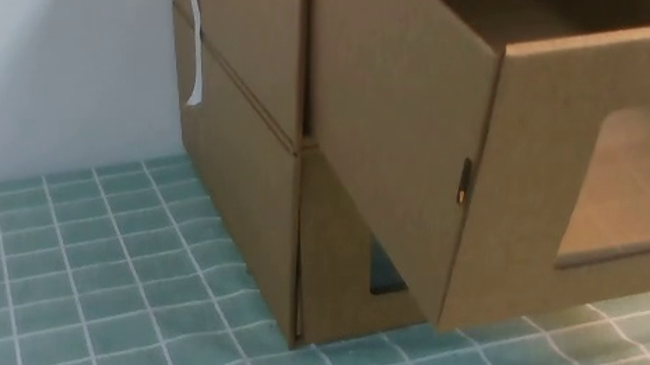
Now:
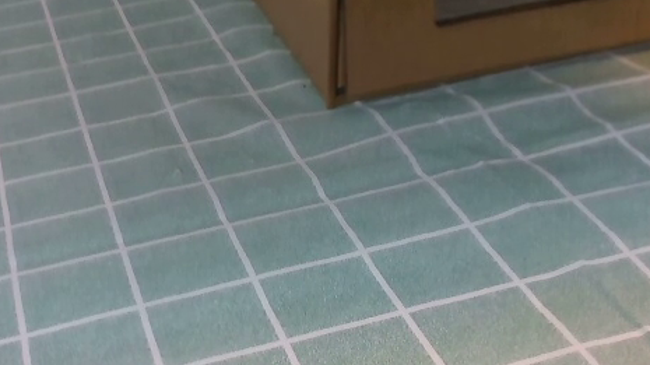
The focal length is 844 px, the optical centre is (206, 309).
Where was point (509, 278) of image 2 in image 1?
out of view
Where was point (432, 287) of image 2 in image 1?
out of view
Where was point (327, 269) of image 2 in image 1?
out of view
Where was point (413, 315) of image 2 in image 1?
out of view
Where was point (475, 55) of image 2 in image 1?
[404, 313]
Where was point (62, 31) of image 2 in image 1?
[73, 259]
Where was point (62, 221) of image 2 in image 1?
out of view
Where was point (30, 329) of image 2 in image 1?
out of view
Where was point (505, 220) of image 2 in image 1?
out of view
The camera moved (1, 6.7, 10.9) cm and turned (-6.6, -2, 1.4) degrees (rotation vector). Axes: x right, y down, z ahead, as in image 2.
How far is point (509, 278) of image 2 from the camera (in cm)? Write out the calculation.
Same point in image 1: out of view, so can't triangulate
Depth by eye ~ 33.3 cm
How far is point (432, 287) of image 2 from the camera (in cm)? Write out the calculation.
Same point in image 1: out of view, so can't triangulate
Depth by eye ~ 33.4 cm
